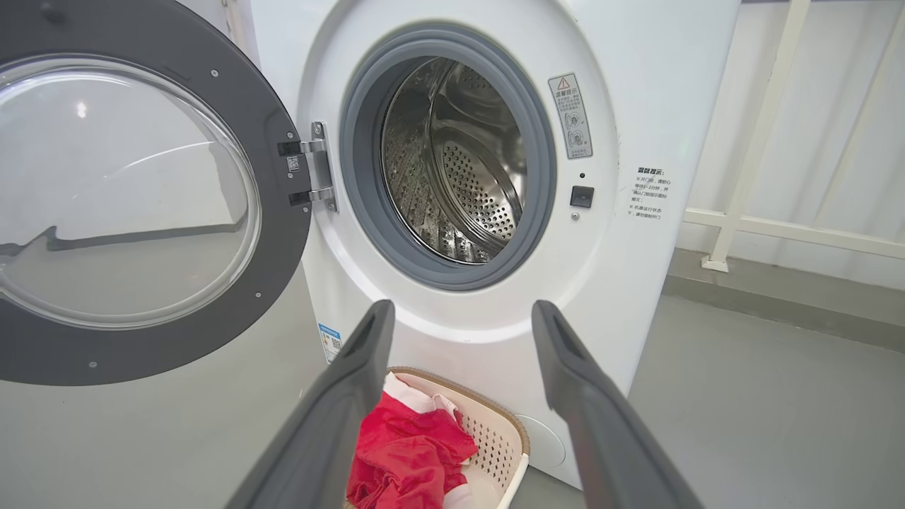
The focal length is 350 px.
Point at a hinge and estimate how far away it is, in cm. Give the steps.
Location: (315, 147)
Edges: (311, 125), (322, 200)
Size in pixels = √((322 − 311)² + (200 − 125)²) = 76 px
True size ≈ 11.6 cm
Distance = focal length × true size ÷ size in pixels = 350 × 11.6 ÷ 76 = 53.4 cm
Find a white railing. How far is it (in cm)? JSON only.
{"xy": [730, 220], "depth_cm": 102.6}
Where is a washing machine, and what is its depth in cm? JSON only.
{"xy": [447, 154], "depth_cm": 85.2}
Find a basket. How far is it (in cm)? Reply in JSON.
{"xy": [495, 469], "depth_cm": 56.7}
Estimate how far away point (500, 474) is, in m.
0.558
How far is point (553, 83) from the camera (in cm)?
34.6
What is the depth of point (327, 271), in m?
0.648
